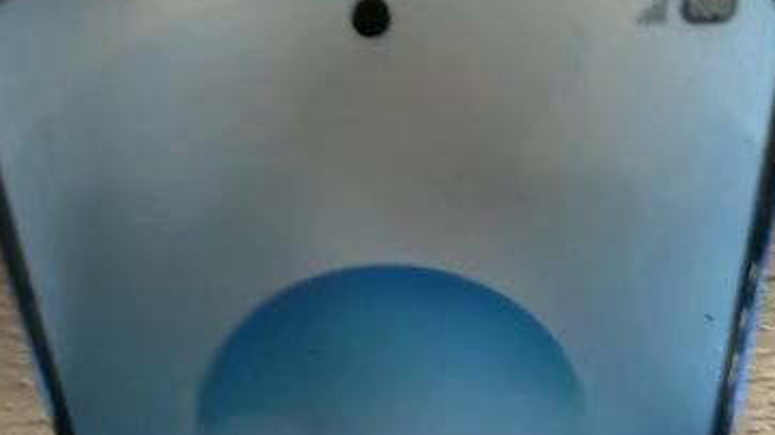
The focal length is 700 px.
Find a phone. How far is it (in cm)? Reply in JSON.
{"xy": [379, 177], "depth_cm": 6.7}
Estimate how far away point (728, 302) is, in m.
0.07
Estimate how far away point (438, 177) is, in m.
0.07
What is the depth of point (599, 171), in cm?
6.7
